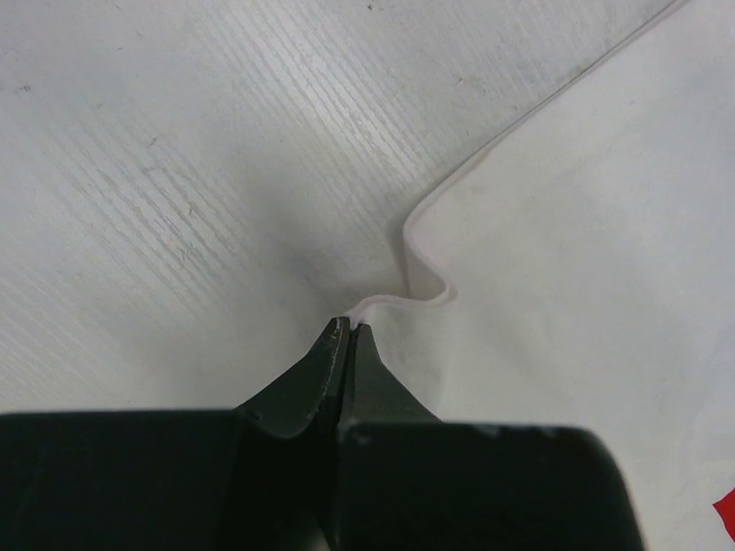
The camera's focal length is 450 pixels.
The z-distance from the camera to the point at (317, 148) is 0.153 metres.
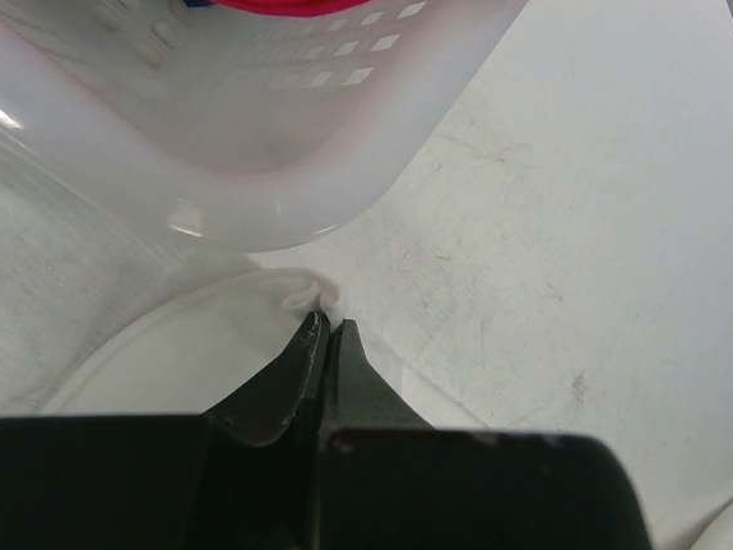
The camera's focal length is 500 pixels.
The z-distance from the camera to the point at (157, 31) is 0.162 metres.
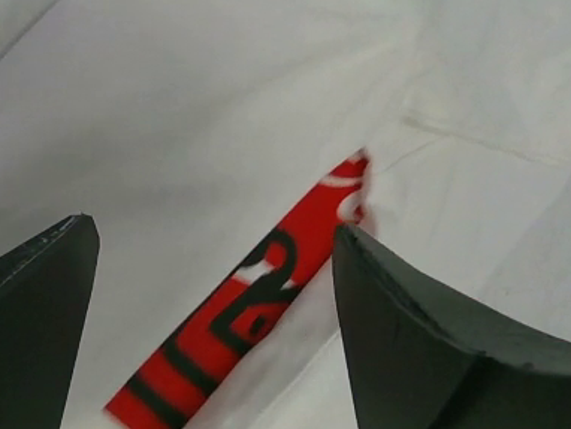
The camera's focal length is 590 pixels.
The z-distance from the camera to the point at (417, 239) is 0.295 metres.
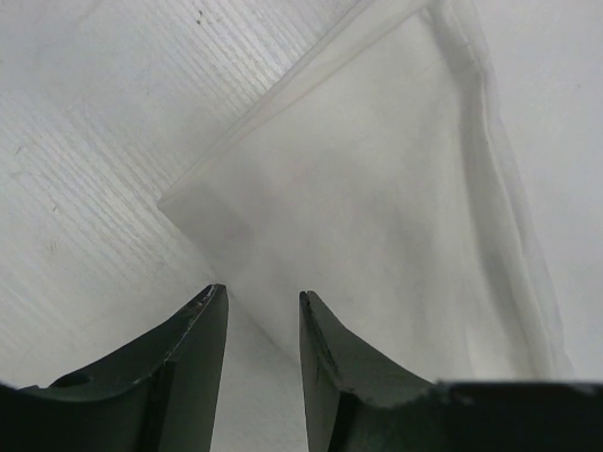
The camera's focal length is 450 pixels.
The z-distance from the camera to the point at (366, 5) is 0.169 metres.
